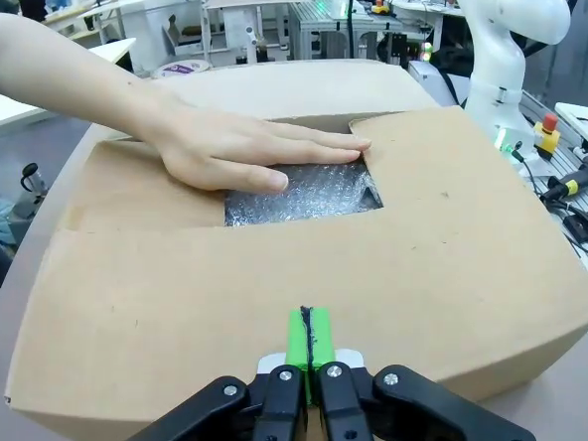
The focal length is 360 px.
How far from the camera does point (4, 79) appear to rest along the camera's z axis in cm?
23.9

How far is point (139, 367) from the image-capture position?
0.477ft

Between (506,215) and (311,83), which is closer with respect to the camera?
(506,215)

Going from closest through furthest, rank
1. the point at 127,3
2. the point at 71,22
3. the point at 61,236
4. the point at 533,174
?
1. the point at 61,236
2. the point at 533,174
3. the point at 127,3
4. the point at 71,22

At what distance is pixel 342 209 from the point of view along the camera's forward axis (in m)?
0.245

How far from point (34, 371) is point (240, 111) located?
27.7 centimetres

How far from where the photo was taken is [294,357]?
11.3 cm

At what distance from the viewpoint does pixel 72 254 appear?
7.79 inches

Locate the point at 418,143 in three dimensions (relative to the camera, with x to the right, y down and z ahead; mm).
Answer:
(104, -64, 284)

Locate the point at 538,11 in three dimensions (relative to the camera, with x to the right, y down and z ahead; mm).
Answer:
(405, -346, 419)

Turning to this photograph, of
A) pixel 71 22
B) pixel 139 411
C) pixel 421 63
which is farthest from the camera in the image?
pixel 71 22

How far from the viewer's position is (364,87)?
14.48 inches

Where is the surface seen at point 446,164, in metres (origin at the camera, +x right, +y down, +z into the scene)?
(0.119, -0.044, 0.261)

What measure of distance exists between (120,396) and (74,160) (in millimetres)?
463

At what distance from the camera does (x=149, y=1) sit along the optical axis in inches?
106.94

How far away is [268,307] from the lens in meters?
0.170

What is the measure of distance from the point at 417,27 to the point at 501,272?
7.391 ft

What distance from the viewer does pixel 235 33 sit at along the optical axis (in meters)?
3.349

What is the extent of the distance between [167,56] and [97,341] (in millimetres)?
4148

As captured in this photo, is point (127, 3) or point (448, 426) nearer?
point (448, 426)

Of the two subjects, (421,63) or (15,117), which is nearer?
(15,117)

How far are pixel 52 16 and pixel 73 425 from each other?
4.220 m

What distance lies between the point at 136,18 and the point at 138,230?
3626 mm
